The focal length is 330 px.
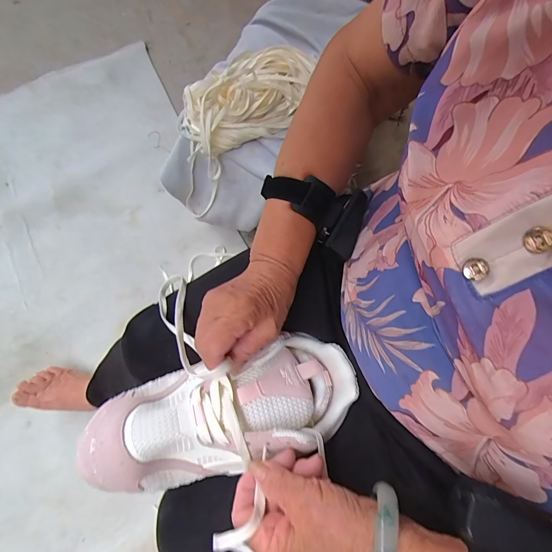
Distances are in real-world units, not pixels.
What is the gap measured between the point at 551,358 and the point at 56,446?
836mm

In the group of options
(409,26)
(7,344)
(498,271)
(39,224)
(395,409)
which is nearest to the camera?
(498,271)

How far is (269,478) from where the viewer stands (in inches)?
9.66

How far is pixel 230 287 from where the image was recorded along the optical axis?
0.918 feet

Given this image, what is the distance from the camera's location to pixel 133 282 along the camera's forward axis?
0.785m

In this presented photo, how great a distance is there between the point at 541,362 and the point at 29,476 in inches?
34.82

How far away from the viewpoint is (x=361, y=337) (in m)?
0.301

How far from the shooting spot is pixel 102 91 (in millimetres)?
927

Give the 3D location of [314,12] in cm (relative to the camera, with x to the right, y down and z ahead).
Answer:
(8.6, -58.5, 72.3)

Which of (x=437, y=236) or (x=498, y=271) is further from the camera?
(x=437, y=236)

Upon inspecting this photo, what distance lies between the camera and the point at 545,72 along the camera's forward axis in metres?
0.160

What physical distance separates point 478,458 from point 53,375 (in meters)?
0.741

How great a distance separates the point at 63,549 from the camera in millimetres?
621

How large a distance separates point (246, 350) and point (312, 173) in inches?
6.66

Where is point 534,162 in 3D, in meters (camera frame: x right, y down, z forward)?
(0.130, -0.057, 0.164)

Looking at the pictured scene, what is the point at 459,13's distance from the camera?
203mm

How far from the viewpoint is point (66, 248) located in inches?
31.70

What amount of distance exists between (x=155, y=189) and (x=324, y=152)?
2.266ft

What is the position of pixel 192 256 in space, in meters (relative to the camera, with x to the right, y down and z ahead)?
(-0.203, -0.047, 0.789)

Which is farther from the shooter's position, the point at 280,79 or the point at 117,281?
the point at 117,281

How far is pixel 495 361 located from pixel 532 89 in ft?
0.461

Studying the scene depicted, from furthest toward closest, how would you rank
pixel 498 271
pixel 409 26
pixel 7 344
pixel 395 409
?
pixel 7 344 > pixel 395 409 > pixel 409 26 > pixel 498 271

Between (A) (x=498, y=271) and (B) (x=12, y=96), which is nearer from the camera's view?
(A) (x=498, y=271)
